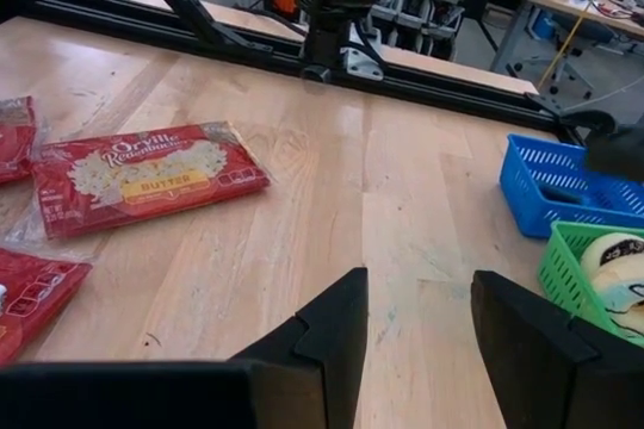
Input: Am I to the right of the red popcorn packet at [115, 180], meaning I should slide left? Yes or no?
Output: yes
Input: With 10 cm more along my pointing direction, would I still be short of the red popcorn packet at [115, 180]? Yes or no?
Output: yes
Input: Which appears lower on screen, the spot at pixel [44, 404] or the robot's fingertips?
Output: the spot at pixel [44, 404]
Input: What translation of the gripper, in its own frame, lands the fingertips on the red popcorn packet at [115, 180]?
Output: left by 21.3 cm; down by 2.0 cm; forward by 18.6 cm
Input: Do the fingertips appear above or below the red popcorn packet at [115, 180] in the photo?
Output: below
